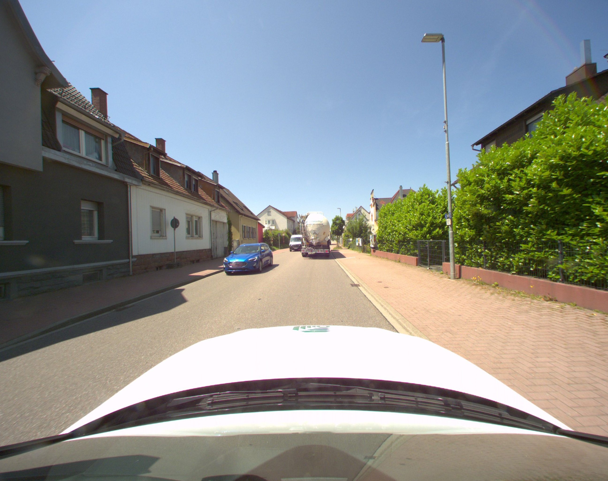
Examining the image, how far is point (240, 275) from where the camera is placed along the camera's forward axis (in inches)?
424

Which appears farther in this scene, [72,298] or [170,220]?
[170,220]

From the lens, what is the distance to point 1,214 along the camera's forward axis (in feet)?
20.9

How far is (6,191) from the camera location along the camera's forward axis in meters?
6.46

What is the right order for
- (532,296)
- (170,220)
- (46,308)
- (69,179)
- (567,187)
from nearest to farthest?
(567,187)
(532,296)
(46,308)
(69,179)
(170,220)

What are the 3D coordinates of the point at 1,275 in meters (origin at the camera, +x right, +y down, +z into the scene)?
(-8.23, 0.97, 6.11)

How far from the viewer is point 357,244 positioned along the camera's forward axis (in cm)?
2840

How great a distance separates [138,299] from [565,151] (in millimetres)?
10479

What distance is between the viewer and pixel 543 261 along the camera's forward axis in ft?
16.7

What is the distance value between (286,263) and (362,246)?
457 inches

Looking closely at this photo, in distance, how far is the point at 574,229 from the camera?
14.8 feet

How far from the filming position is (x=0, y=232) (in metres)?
6.53

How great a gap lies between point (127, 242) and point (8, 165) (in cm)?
460

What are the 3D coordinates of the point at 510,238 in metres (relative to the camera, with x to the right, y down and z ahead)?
(5.09, -0.01, 5.72)

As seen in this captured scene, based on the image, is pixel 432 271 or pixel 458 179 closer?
pixel 458 179

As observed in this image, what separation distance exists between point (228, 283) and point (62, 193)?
245 inches

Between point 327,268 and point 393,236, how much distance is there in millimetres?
5048

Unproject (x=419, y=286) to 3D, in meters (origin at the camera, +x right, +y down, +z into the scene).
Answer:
(3.37, 1.41, 6.90)

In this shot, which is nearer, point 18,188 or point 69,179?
point 18,188

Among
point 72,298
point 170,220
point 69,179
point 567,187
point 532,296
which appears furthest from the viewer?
point 170,220

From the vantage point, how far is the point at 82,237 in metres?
8.46

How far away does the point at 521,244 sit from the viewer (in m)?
5.67

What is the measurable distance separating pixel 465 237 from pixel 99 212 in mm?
13773
